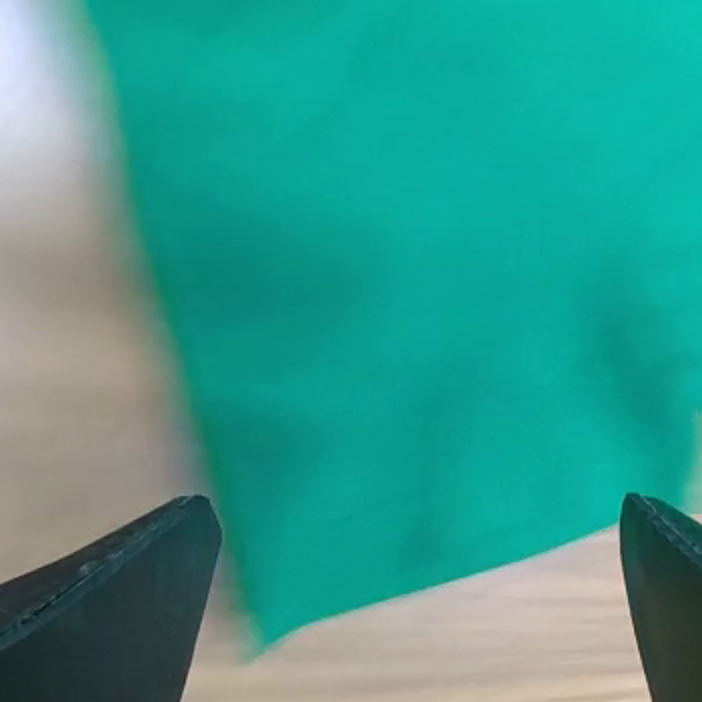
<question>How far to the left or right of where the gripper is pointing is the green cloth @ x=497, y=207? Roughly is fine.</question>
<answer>right 2 cm</answer>
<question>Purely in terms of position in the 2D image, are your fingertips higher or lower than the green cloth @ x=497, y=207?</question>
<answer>lower</answer>
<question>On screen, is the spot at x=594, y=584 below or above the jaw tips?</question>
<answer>below</answer>
